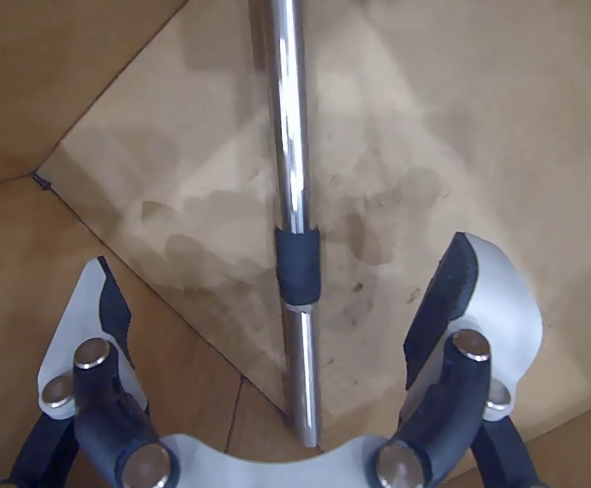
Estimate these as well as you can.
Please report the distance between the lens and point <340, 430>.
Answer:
It's 9.0 in away.
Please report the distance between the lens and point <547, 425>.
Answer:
It's 8.5 in away.
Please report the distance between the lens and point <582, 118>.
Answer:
It's 5.9 in away.
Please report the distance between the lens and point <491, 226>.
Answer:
It's 6.8 in away.
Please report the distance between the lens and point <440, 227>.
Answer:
It's 6.8 in away.
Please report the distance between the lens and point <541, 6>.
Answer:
It's 5.2 in away.
